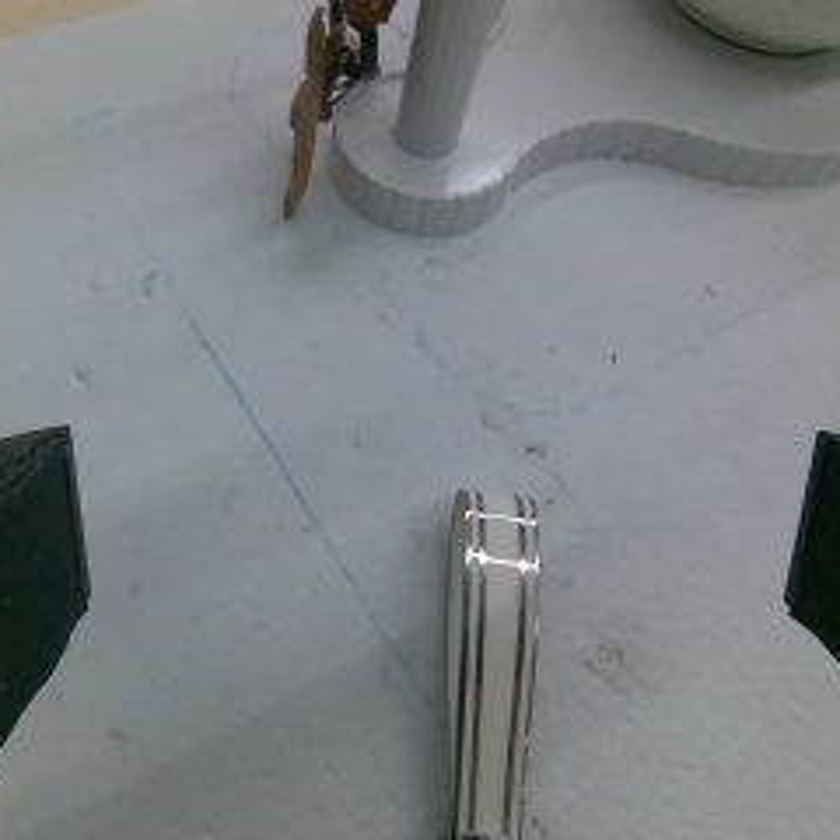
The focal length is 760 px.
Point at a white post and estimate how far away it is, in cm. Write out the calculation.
Position in the image: (425, 134)
Edge pixels: (412, 63), (475, 84)
Size in the image = sqrt((475 - 412)**2 + (84 - 63)**2) = 66 px
Actual size ~ 1.9 cm
Depth = focal length * actual size / size in the image = 760 * 1.9 / 66 = 21.9 cm
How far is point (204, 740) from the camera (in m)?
0.163
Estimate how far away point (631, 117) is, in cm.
24.8
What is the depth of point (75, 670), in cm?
16.6
